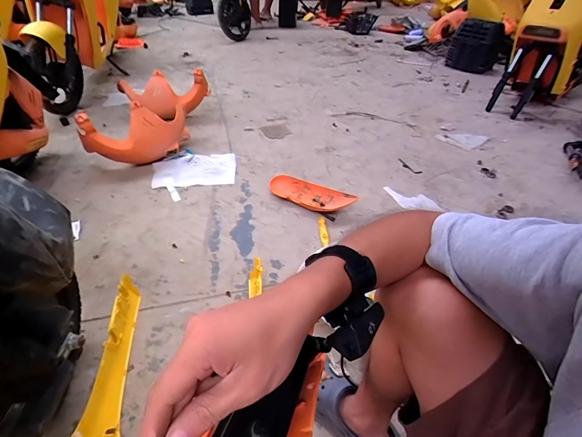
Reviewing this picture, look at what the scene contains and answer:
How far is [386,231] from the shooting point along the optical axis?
33.2 cm

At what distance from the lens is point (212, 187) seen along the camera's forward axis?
121.0 centimetres

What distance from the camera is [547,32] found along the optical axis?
66.62 inches

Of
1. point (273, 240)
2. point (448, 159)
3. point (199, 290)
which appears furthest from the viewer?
point (448, 159)

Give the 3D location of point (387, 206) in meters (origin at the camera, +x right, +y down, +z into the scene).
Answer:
(0.361, -0.044, 1.170)

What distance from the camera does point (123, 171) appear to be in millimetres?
1255

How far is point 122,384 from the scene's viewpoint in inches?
26.14

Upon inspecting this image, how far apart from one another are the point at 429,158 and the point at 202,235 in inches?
42.72

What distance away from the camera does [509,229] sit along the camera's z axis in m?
0.292

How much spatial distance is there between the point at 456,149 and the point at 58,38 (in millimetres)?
1982

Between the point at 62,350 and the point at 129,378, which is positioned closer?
the point at 62,350

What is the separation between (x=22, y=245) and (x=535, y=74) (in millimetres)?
2440

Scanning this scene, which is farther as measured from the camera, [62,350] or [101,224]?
[101,224]

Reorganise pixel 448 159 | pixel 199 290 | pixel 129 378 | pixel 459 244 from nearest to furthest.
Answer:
pixel 459 244
pixel 129 378
pixel 199 290
pixel 448 159

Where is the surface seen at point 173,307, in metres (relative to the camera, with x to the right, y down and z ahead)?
(-0.306, 0.232, 0.815)

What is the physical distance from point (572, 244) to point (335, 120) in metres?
1.584

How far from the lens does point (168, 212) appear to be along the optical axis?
1.095 metres

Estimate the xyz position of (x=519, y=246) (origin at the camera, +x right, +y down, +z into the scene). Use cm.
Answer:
(20.0, 2.4, 27.4)

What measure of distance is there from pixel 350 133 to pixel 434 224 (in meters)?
1.353

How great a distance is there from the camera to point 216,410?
202 mm

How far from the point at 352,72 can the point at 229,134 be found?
4.807ft

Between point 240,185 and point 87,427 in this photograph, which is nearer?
point 87,427

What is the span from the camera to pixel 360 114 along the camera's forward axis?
1.817 meters
